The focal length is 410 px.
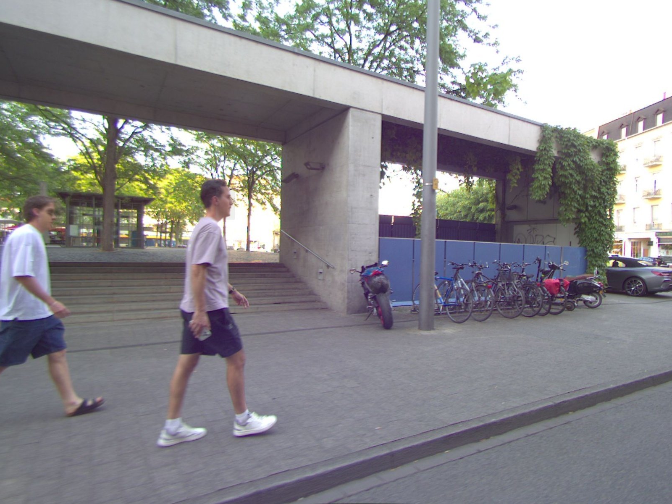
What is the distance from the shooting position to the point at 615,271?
1482 centimetres

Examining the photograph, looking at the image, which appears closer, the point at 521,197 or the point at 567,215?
the point at 567,215

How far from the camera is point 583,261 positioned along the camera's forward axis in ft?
42.9

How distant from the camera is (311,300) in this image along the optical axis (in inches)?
365

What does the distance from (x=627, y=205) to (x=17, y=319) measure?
65915mm

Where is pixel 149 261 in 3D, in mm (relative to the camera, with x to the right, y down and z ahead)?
(-4447, 210, 10273)

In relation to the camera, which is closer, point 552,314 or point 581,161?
point 552,314

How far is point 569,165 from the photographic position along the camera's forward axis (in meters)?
12.1

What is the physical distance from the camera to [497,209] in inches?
639

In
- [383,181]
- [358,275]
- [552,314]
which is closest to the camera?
[358,275]

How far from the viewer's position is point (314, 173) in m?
9.97

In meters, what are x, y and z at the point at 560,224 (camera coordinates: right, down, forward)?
(7.99, -0.93, 14.23)

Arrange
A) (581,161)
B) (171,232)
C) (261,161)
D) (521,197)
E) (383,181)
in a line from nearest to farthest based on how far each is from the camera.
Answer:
(171,232) → (383,181) → (581,161) → (521,197) → (261,161)

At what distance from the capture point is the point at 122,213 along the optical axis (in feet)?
146

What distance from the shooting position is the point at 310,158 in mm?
9410

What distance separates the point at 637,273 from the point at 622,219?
49.7 m

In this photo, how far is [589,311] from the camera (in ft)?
30.5

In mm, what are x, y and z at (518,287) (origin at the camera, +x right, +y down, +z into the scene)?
(3832, 718, 8447)

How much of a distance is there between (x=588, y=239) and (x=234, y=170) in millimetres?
32596

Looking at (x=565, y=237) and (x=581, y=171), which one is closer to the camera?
(x=581, y=171)

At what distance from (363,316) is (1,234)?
19.6 ft

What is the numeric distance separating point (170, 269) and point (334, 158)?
6584 mm

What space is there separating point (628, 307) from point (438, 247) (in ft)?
17.0
